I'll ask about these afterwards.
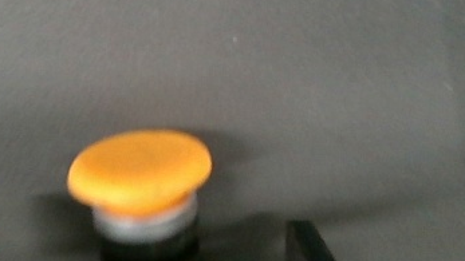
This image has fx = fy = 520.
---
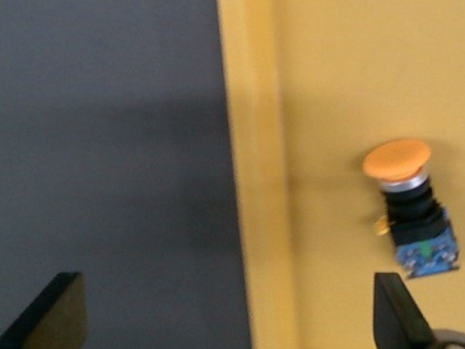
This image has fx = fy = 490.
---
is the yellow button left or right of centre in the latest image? Right.
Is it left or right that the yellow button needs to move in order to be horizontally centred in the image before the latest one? Right.
